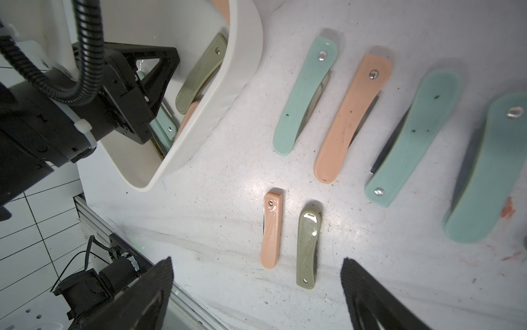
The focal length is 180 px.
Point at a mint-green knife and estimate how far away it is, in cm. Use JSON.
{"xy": [311, 80], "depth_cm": 15.4}
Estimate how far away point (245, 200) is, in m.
0.237
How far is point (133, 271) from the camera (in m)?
0.433
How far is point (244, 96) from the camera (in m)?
0.197
